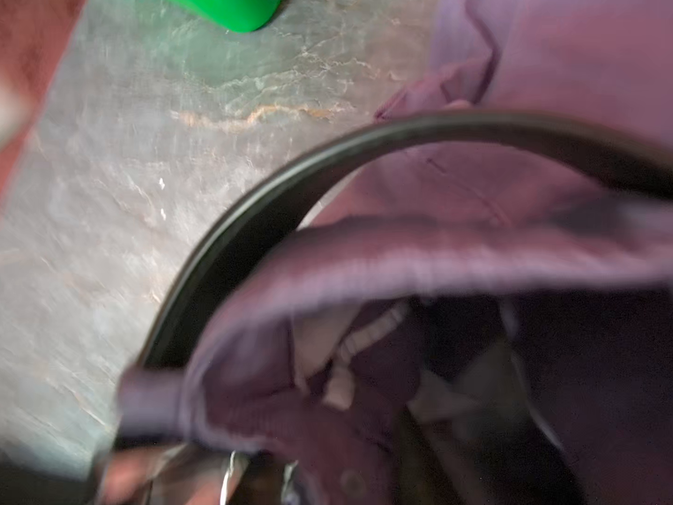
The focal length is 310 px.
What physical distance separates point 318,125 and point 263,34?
10.8 centimetres

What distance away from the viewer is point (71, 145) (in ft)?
1.242

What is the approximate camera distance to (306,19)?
0.899 ft

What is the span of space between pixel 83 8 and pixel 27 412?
45.8cm

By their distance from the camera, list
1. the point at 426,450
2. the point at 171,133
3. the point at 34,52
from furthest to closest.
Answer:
1. the point at 34,52
2. the point at 171,133
3. the point at 426,450

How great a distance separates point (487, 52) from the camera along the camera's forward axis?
0.193 meters

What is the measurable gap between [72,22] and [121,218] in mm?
280

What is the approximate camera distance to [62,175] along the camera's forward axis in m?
0.379

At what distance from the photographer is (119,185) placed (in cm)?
34.0

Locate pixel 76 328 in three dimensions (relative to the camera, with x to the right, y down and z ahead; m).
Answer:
(-0.278, 0.076, 0.341)

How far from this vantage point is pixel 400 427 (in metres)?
0.084

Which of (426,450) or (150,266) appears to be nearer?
(426,450)

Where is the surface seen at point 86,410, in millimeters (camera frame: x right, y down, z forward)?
(-254, 149, 322)

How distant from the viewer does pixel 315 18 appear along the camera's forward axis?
0.271 m

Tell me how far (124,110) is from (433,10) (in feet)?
1.083

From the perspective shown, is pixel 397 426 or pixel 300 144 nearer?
pixel 397 426

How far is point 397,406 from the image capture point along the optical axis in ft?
0.393

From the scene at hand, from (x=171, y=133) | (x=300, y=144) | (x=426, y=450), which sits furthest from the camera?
(x=171, y=133)

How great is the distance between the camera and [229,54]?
302mm

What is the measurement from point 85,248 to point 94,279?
37 millimetres

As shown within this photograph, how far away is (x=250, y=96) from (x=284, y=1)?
3.40 inches

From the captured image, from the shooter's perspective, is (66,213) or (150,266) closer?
(150,266)

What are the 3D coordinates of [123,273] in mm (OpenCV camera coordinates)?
(-217, 20, 324)
